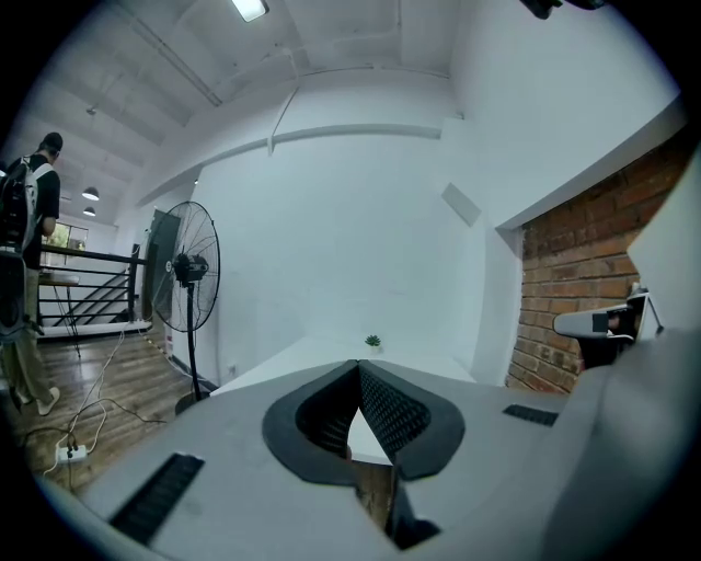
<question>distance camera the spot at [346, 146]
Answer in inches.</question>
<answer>35.6</answer>
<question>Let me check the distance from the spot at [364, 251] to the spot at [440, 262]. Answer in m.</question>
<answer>0.397</answer>
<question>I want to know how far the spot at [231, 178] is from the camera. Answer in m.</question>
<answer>1.062</answer>
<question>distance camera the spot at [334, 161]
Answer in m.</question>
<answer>0.910</answer>
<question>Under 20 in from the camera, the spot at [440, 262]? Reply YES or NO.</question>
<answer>NO.</answer>
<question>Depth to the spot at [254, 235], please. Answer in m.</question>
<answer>0.970</answer>
